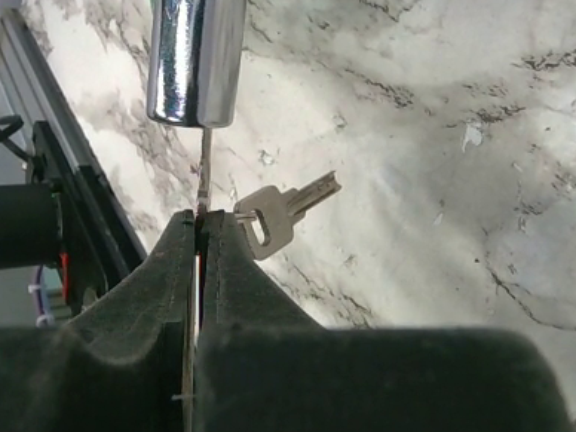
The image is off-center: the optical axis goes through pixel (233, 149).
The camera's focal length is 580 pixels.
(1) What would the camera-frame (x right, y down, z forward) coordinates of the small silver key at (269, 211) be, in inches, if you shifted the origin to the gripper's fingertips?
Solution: 0.6, -0.1, 0.2
